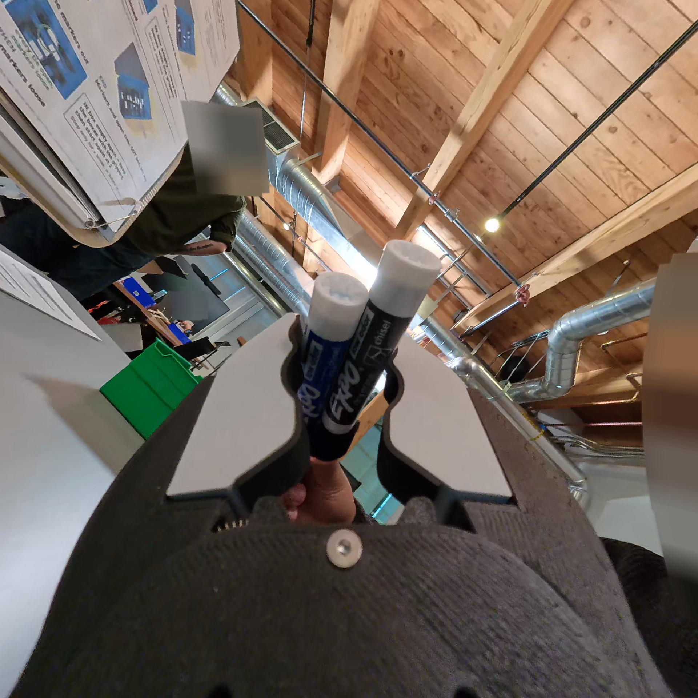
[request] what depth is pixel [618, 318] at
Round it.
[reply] approx. 176 cm
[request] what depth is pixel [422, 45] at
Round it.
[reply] approx. 221 cm
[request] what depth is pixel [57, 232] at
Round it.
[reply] approx. 132 cm
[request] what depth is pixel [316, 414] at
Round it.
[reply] approx. 14 cm
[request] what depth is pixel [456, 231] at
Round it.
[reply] approx. 311 cm
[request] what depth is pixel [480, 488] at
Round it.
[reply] approx. 6 cm
